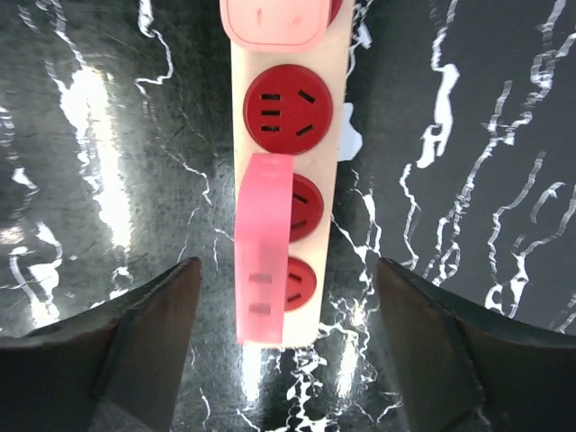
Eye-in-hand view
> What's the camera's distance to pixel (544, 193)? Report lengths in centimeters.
~20.6 centimeters.
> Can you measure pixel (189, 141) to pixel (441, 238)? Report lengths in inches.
~6.2 inches.
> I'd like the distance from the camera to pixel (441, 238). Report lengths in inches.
~8.5 inches.
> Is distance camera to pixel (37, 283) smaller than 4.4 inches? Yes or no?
No.
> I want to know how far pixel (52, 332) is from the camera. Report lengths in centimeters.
~7.4 centimeters.
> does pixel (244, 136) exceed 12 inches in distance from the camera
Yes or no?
No.
